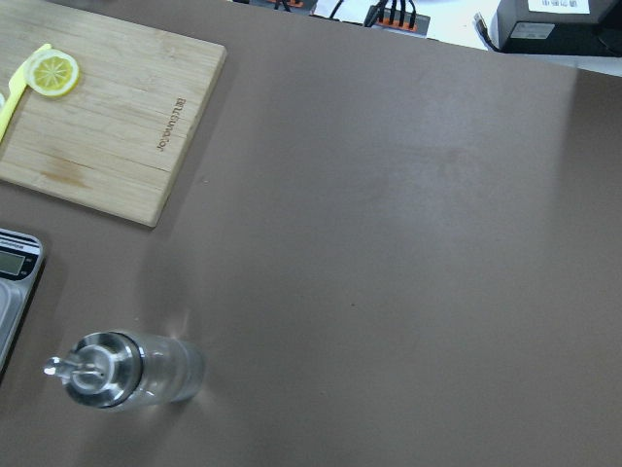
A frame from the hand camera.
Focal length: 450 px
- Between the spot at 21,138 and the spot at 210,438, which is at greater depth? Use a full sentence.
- Of the spot at 21,138 and the spot at 210,438, the one farther from the camera is the spot at 21,138.
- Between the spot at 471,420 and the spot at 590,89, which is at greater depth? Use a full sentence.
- Of the spot at 471,420 and the spot at 590,89, the one farther from the camera is the spot at 590,89.
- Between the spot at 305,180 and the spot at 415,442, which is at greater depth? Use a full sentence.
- Of the spot at 305,180 and the spot at 415,442, the one farther from the camera is the spot at 305,180.
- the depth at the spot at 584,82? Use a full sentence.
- The z-distance from the camera to the spot at 584,82 is 53.4 centimetres.
